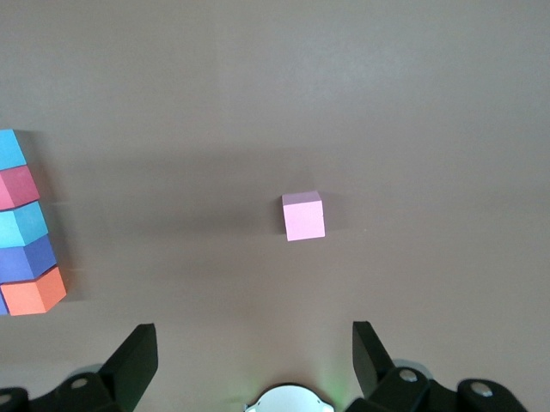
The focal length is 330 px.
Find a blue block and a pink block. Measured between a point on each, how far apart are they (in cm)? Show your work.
Blue block: pixel (21, 223), depth ≈ 53.3 cm
Pink block: pixel (302, 208), depth ≈ 51.2 cm
Offset in the image plane ≈ 45.3 cm
Depth offset = 53.3 − 51.2 = 2.1 cm
Straight-line distance = √(offset in the image plane² + depth offset²) = √(45.3² + 2.1²) = 45.3 cm
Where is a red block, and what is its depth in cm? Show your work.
Location: (18, 188)
Opposite edges: (12, 168), (20, 205)
Span in pixels = √((20 − 12)² + (205 − 168)²) = 38 px
Physical span ≈ 6.0 cm
Distance = focal length × physical span / span in pixels = 330 × 6.0 / 38 = 52.1 cm
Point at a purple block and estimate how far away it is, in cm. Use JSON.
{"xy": [23, 262], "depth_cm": 54.2}
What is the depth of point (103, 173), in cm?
56.2
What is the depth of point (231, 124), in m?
0.535
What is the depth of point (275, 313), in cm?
63.9
